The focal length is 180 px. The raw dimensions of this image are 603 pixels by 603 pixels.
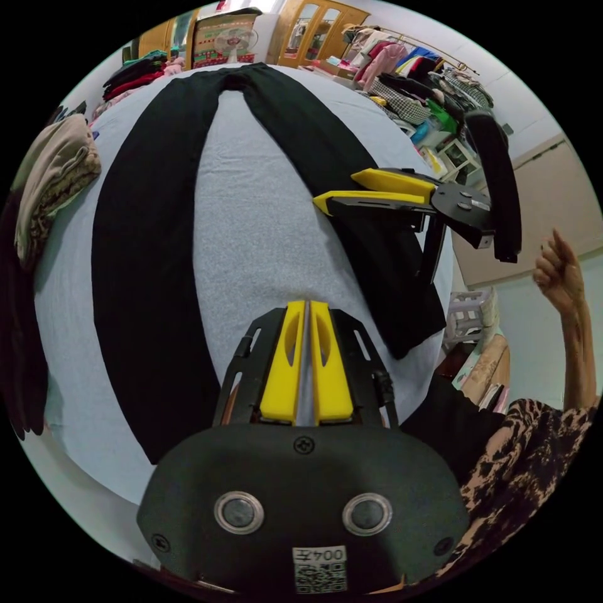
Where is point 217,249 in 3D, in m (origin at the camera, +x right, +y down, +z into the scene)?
(-0.057, -0.038, 0.106)

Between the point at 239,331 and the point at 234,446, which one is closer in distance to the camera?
the point at 234,446

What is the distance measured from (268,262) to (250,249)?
16 millimetres

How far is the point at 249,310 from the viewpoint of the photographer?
0.407 ft

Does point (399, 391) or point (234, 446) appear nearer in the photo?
point (234, 446)

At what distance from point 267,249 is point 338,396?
0.101 meters

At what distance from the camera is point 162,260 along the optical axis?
9.7cm

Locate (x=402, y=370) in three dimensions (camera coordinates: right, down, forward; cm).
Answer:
(11.0, 7.0, 17.0)

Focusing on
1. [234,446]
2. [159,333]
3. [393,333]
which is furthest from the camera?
[393,333]

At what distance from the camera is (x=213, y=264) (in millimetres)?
109

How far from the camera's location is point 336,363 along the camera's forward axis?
81mm

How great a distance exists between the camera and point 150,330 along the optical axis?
96 mm

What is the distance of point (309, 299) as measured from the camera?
0.129 metres

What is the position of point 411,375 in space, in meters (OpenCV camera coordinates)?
(0.128, 0.081, 0.177)

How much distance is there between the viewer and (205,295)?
11.5 centimetres

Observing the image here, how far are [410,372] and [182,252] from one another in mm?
249

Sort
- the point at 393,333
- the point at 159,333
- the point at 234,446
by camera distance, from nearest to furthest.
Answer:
1. the point at 234,446
2. the point at 159,333
3. the point at 393,333

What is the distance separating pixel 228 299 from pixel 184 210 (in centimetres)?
7.4

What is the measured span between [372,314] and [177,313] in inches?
6.10

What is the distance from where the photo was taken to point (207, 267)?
109 millimetres

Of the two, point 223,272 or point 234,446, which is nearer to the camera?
point 234,446

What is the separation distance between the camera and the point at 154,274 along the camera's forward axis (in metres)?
0.096

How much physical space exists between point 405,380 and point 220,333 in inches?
7.79
